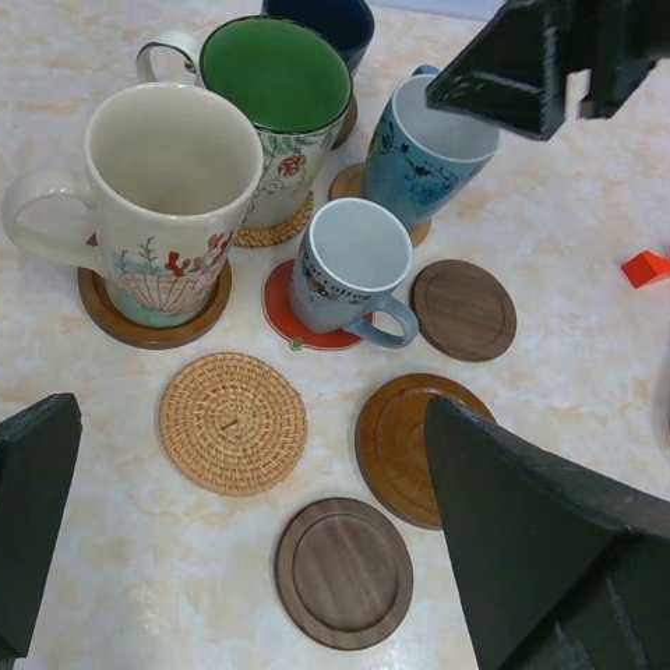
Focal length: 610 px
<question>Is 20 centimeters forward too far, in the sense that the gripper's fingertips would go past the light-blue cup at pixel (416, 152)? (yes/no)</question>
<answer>no</answer>
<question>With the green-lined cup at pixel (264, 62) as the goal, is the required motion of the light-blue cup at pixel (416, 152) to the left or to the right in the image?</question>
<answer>left</answer>
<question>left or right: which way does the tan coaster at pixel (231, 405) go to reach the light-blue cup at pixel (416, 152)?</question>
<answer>right</answer>
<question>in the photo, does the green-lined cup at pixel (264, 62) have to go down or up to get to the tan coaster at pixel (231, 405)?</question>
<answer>down</answer>
